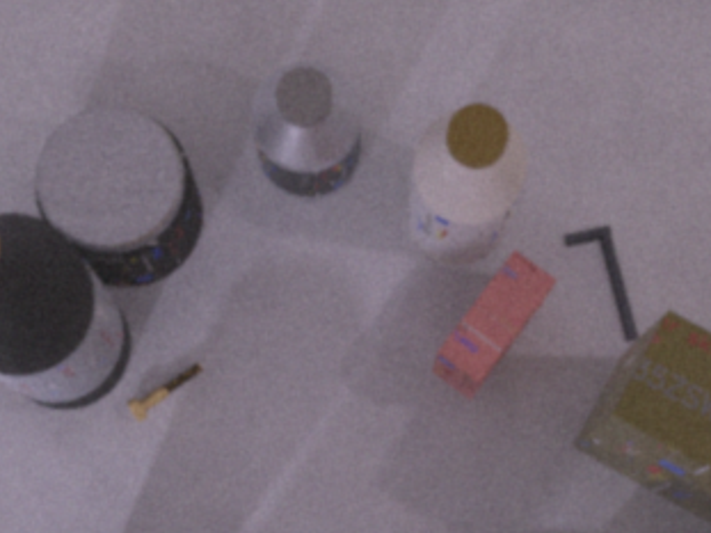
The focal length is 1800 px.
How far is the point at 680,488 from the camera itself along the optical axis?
3.189ft

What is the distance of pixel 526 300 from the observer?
0.975 meters

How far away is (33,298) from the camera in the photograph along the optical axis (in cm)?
82.9

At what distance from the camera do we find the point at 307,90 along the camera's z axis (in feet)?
3.118

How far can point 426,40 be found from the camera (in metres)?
1.085

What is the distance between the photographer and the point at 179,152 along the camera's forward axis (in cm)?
98.3

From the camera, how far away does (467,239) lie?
0.986 m

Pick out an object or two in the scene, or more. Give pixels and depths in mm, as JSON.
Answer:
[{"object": "hex key", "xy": [613, 273], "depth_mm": 1051}, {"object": "box", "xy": [492, 323], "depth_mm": 973}, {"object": "jar", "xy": [120, 195], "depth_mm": 960}, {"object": "bottle", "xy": [26, 307], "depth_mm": 828}]

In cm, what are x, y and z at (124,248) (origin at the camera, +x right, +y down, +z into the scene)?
(-12.4, -1.0, 95.9)

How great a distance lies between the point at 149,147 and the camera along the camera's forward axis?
3.168ft

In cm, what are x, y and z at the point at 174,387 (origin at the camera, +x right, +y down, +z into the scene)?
(-10.4, 7.0, 103.6)
